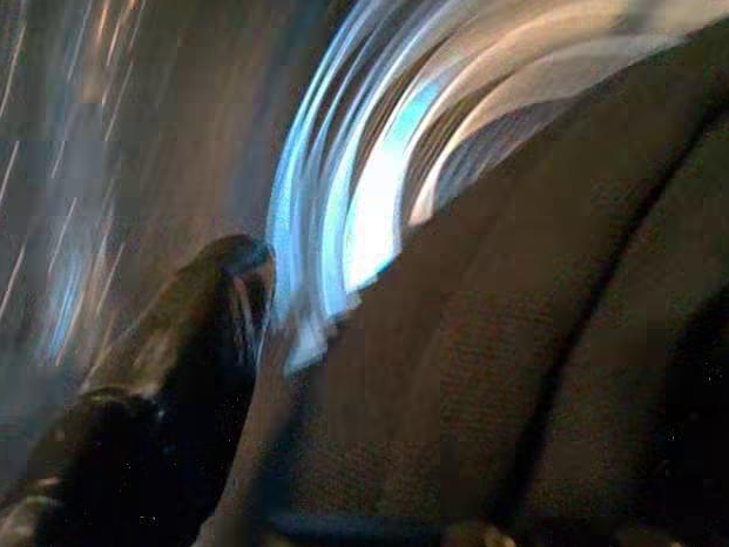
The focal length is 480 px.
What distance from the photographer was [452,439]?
6.3 cm

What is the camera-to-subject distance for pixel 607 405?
0.203ft

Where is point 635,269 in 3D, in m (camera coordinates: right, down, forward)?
(0.039, -0.001, 0.069)

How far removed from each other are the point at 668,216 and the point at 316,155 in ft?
1.397

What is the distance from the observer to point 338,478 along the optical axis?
69 millimetres

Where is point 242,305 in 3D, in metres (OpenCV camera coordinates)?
(-0.019, 0.005, 0.076)

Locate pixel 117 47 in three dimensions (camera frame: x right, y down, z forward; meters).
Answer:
(-0.152, -0.139, 0.289)

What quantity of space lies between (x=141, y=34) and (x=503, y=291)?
319 millimetres

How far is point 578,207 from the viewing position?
0.230ft

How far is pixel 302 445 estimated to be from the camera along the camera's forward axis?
2.82 inches

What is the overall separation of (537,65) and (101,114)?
1.307 ft

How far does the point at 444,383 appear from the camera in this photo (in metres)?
0.064

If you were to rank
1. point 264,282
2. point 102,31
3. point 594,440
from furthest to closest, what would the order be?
point 102,31 > point 264,282 > point 594,440

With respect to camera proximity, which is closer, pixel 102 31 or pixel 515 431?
pixel 515 431

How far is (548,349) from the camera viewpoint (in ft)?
0.208

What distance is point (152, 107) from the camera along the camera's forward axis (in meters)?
0.310

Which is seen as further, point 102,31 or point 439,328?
point 102,31

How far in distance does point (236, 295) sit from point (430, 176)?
465mm

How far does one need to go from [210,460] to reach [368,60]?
18.06 inches

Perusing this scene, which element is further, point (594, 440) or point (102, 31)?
point (102, 31)

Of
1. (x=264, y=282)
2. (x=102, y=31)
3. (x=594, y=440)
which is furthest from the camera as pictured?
(x=102, y=31)

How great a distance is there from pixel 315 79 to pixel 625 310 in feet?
1.421

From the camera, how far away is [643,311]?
0.065 m
